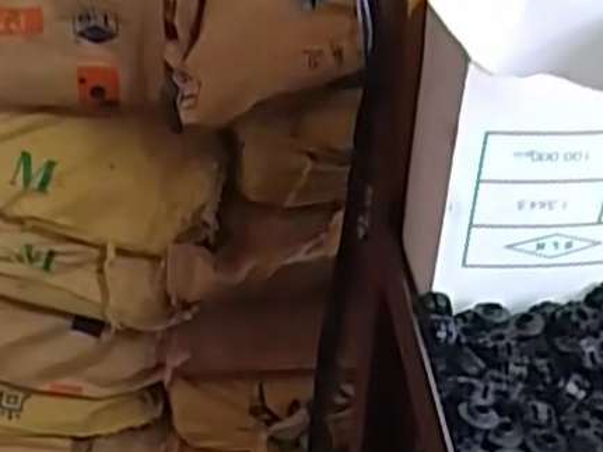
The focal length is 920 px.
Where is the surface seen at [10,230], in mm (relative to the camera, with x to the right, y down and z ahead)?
(-355, 5, 1090)

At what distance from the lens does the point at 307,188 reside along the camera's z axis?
3.553ft

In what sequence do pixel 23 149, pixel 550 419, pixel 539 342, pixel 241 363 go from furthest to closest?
pixel 241 363, pixel 23 149, pixel 539 342, pixel 550 419

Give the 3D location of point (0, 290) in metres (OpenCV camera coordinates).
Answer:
(-0.391, 0.084, 1.158)

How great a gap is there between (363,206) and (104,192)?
1.692ft

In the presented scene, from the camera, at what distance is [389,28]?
521 mm

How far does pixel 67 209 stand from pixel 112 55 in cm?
20.3

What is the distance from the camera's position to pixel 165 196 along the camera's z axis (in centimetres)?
105.5

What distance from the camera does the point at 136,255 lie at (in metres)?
1.090

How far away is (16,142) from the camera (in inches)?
40.62

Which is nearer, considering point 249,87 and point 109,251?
point 249,87

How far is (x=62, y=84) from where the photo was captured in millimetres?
980

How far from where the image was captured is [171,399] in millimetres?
1270

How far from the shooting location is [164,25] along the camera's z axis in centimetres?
91.4

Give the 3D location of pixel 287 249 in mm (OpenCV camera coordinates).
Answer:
(-17, 28, 1085)

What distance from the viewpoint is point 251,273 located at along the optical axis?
1.043 meters

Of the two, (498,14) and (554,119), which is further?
(498,14)

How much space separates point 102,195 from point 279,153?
209 mm

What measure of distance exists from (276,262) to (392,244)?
48.9 centimetres

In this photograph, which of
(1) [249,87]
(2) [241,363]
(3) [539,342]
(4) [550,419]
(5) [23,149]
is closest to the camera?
(4) [550,419]

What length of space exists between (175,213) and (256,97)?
206mm

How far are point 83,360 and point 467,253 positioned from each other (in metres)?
0.854

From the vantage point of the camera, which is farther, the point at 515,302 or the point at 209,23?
the point at 209,23
